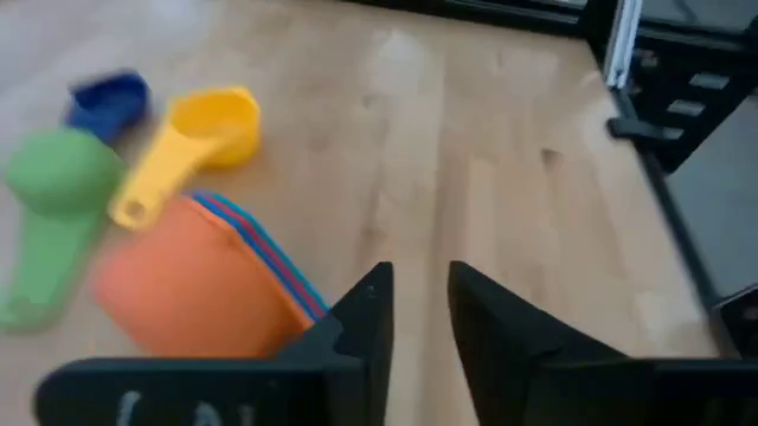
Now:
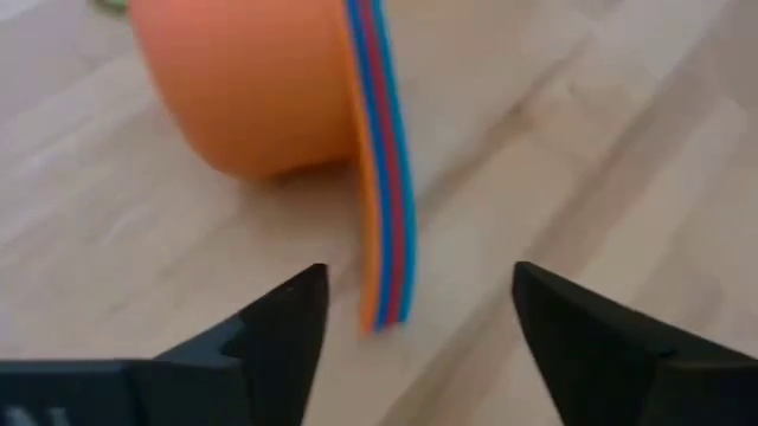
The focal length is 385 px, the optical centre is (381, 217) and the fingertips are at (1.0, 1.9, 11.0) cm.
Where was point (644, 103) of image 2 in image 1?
[435, 185]
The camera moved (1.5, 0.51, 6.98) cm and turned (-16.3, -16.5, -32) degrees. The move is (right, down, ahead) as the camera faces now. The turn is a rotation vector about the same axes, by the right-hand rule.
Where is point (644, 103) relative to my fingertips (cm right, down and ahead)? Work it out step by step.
Same point in image 1: (435, 185)
Lens distortion: too large to triangulate
Depth ≈ 20.0 cm
Right of the camera ≈ 13.9 cm
Down from the camera ≈ -6.0 cm
From the fingertips = (right, down, depth) - fingertips = (13.9, -6.0, 20.0) - (1.0, 1.9, 11.0) = (12.9, -7.9, 9.0) cm
Between the fingers? no
